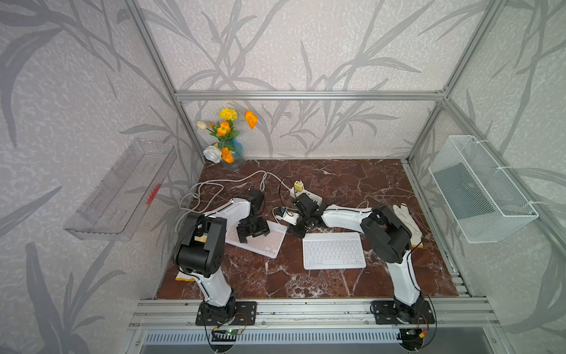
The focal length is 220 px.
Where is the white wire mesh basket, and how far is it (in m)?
(492, 216), 0.614 m
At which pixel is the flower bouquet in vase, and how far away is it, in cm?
(227, 150), 90.4 cm
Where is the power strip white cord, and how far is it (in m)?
(257, 171), 1.163 m
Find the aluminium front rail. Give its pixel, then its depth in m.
(451, 313), 0.765 m
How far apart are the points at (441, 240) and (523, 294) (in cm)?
31.9
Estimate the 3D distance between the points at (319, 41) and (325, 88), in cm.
19.5
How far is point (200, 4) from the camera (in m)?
0.730
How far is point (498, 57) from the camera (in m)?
0.736
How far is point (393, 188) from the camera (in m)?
1.106
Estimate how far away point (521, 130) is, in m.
0.664
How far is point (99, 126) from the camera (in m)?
0.623
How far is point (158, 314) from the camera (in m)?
0.766
